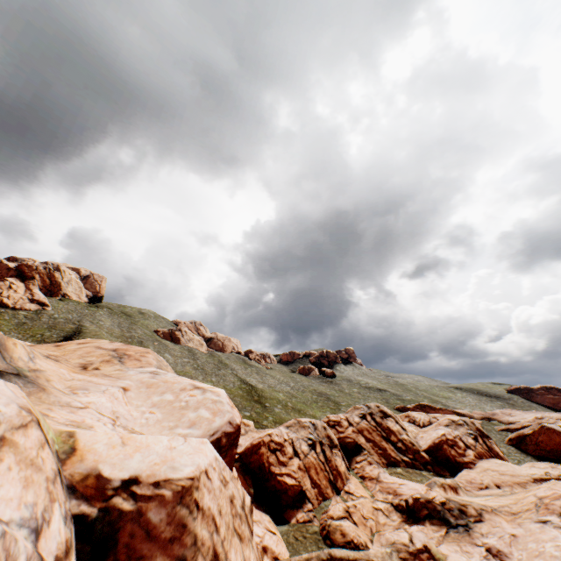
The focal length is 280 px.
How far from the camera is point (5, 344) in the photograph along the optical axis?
1337 centimetres

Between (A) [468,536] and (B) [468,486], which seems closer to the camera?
(A) [468,536]

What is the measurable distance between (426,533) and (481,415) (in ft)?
180

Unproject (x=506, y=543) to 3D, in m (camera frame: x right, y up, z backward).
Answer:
(19.51, -22.77, -24.25)

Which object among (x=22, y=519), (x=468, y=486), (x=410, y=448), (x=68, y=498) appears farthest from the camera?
(x=410, y=448)

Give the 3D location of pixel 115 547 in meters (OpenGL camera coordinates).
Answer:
(-4.11, -6.63, -6.97)

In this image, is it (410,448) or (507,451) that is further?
(507,451)

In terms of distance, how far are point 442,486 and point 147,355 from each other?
36436 millimetres

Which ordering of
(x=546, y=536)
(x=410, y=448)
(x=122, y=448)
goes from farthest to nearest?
(x=410, y=448), (x=546, y=536), (x=122, y=448)

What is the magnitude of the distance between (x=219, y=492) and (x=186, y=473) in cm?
176

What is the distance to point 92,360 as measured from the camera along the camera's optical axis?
1969cm

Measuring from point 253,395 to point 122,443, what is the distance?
56864 millimetres

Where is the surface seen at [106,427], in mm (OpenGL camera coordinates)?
(-7105, -5995, -11453)

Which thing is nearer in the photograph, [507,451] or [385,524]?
[385,524]

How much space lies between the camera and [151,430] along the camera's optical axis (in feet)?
45.7

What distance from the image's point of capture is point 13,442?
616 cm

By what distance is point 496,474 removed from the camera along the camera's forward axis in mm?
37969

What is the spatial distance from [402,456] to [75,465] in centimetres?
4723

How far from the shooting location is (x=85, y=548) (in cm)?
672

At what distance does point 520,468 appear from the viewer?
40.0 meters

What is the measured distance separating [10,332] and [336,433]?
68.6 metres

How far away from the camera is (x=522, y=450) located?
5181 cm

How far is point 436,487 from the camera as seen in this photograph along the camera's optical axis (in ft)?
108
